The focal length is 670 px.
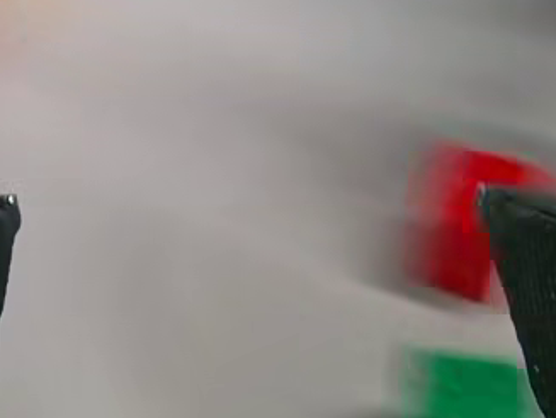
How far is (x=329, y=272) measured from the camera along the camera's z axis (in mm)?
234

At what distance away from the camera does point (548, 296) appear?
9.0 cm

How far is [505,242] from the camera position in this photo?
100 mm

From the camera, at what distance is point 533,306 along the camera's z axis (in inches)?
3.69
